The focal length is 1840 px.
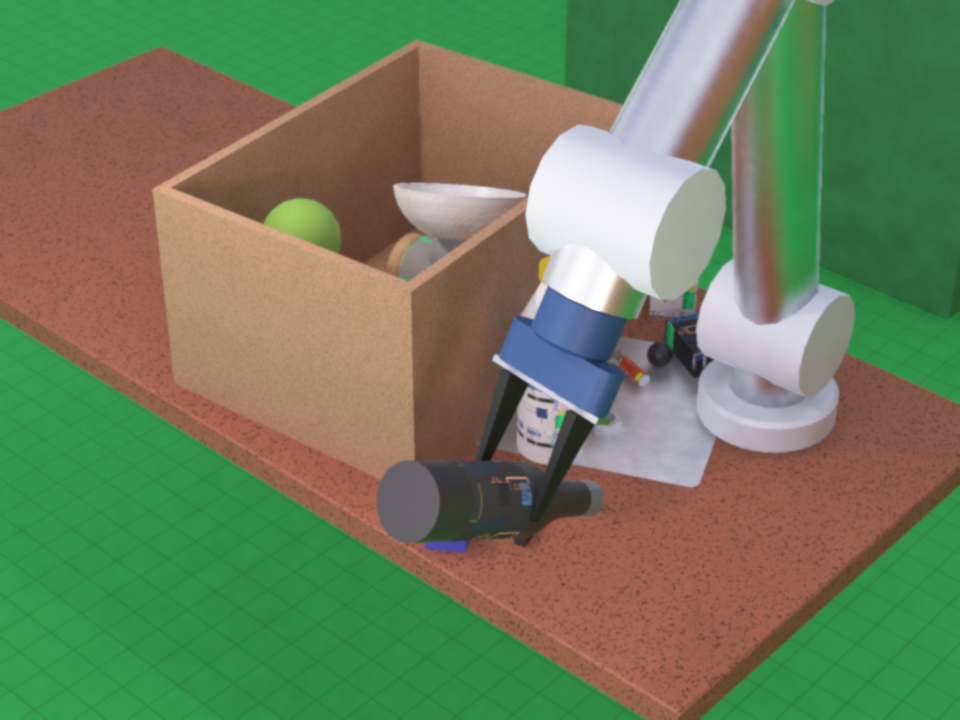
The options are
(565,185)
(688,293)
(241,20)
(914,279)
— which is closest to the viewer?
(565,185)

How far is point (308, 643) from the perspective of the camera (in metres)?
2.428

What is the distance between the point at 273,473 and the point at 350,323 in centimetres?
18.9

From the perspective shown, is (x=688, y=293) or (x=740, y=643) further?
(x=688, y=293)

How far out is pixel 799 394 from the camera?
1696mm

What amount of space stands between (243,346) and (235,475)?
3.369ft

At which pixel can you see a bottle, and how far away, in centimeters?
(474,500), 134.3 centimeters

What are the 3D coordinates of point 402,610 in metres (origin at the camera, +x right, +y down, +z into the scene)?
(-0.105, 0.338, 2.482)

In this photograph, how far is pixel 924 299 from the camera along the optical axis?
3.081 meters

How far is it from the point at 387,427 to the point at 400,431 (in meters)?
0.015

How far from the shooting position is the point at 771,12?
4.550 feet

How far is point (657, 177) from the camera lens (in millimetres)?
1309

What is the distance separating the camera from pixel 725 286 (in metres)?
1.698

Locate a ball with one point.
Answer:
(659,354)

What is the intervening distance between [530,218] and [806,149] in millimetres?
310

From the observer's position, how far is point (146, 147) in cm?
222.3

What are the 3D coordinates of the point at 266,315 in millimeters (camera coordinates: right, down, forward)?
(-195, -41, 1680)

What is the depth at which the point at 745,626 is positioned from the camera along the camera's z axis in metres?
1.532

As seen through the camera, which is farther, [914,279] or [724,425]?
[914,279]
